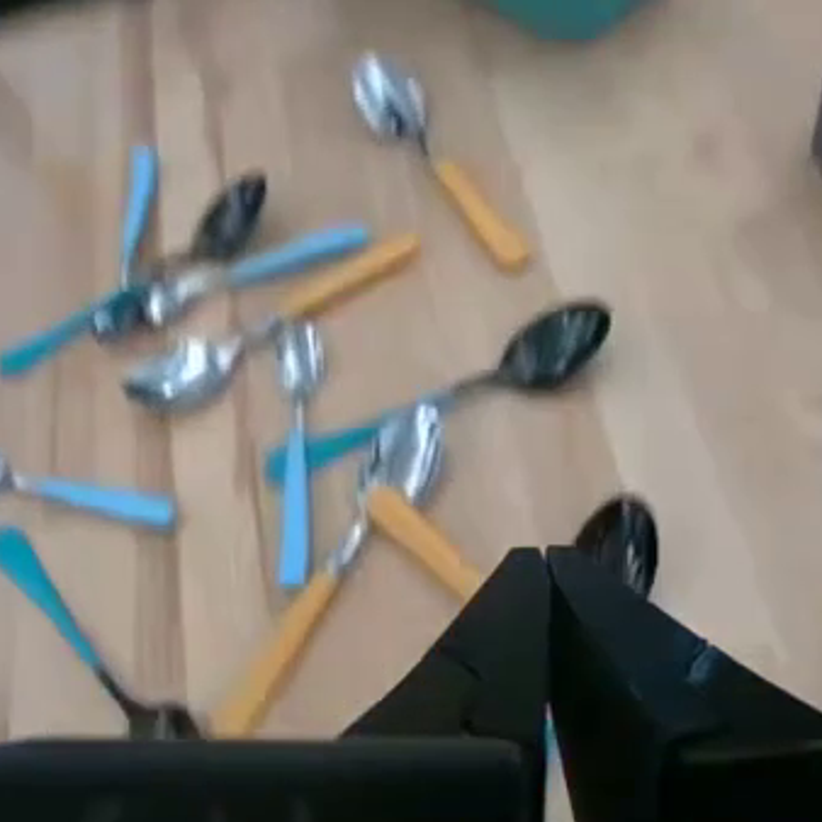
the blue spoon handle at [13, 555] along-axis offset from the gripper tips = 28 cm.
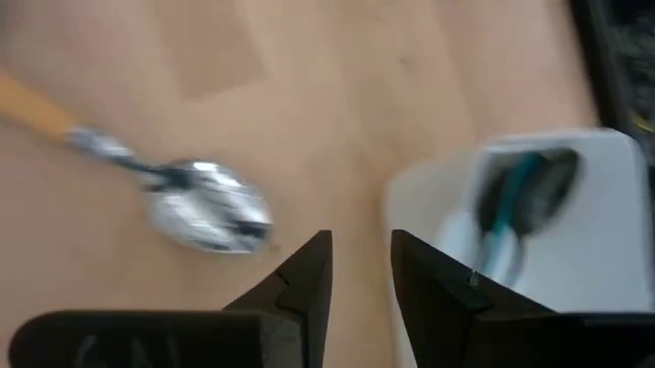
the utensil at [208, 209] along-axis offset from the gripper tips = 5 cm.
